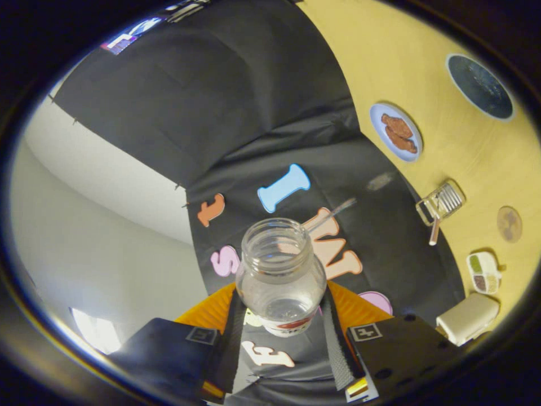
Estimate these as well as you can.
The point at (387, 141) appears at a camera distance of 0.467 meters.
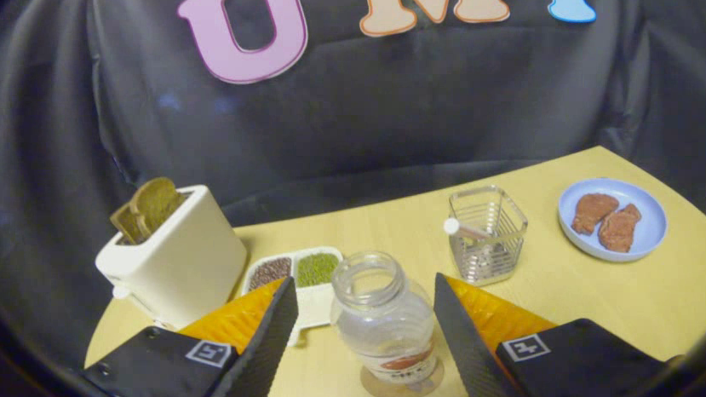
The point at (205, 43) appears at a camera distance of 0.425 meters.
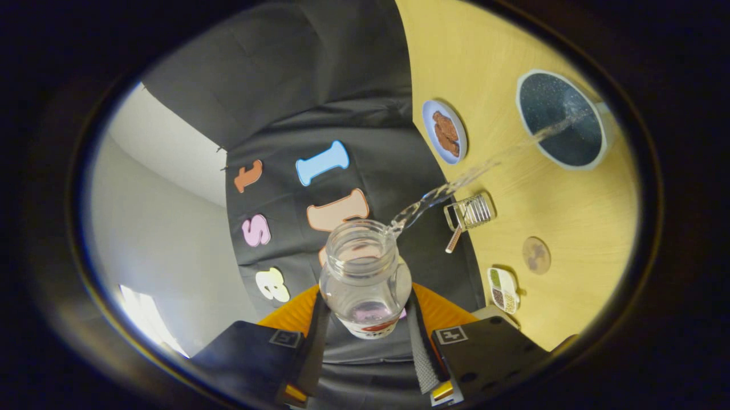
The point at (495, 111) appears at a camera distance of 0.203 meters.
